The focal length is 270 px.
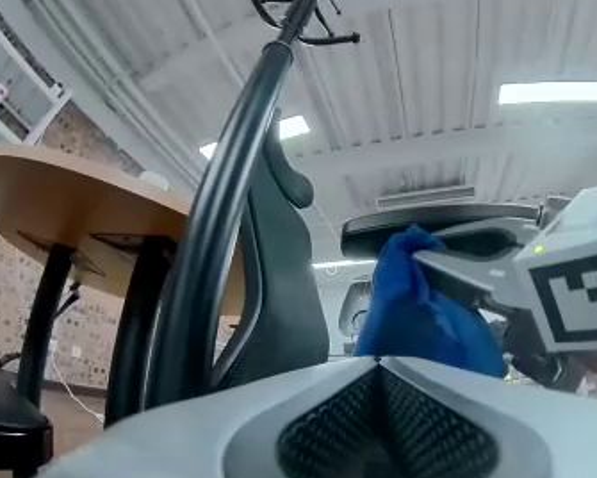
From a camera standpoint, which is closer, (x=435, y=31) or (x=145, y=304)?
(x=145, y=304)

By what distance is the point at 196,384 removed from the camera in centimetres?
19.1

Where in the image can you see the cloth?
(423, 304)

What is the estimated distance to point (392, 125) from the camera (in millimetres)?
2663

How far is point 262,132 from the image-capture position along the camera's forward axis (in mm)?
320

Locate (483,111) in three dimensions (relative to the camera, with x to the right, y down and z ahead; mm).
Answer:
(1910, -1379, 2202)

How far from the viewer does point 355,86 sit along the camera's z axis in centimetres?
234.7

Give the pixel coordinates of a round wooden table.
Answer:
(57,197)

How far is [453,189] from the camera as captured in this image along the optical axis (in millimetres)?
3212

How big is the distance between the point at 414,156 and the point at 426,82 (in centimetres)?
86.0

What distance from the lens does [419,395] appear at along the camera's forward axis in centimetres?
7.5

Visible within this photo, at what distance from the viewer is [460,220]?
9.00 inches

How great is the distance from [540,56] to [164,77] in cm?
362.8

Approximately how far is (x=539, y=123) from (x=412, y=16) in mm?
1961

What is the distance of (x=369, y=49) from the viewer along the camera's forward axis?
197.9 centimetres

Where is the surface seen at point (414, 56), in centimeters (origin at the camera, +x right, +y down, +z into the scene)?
(95.3, -164.5, 191.8)

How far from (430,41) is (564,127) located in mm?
1929

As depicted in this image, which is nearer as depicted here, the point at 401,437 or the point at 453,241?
the point at 401,437
